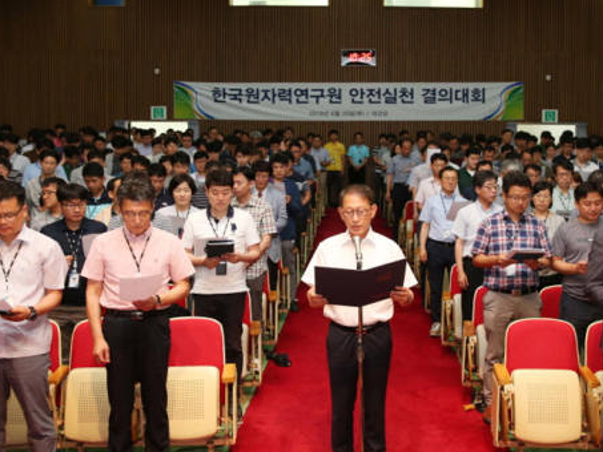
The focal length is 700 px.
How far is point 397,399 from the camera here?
16.1 ft

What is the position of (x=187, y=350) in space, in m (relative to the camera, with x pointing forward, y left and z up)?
(4.17, 0.66, -0.73)

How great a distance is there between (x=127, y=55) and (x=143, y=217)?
11.5m

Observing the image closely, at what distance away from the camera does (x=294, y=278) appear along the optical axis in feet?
23.9

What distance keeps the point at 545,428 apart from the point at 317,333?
2894mm

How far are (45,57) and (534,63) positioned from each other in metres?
9.65

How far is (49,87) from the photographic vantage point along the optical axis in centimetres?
1429

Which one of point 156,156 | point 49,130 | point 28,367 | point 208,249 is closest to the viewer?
point 28,367

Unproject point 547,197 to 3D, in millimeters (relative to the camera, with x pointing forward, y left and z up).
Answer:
(5184, -1855, 216)

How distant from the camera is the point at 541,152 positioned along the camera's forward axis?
975 cm

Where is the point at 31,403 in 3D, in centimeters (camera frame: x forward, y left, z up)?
(354, 131, -87)

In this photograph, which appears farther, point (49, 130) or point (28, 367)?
point (49, 130)

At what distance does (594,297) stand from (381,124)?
10.8 metres

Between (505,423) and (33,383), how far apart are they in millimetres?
2469

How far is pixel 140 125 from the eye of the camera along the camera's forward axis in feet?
46.9

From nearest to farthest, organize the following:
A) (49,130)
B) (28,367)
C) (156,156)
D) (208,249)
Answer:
(28,367), (208,249), (156,156), (49,130)

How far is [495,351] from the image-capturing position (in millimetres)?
4327

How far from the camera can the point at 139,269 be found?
3.54 m

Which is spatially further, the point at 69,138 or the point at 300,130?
the point at 300,130

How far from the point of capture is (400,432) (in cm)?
439

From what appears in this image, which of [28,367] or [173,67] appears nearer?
[28,367]

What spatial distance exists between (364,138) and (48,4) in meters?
6.71

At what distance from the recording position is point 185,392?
13.0ft
